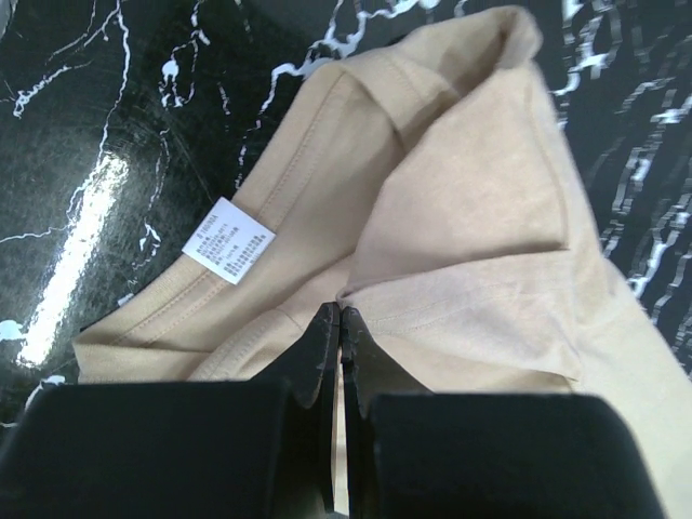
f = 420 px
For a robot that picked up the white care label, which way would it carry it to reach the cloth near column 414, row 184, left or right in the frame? right
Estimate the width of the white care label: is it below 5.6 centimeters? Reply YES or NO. YES
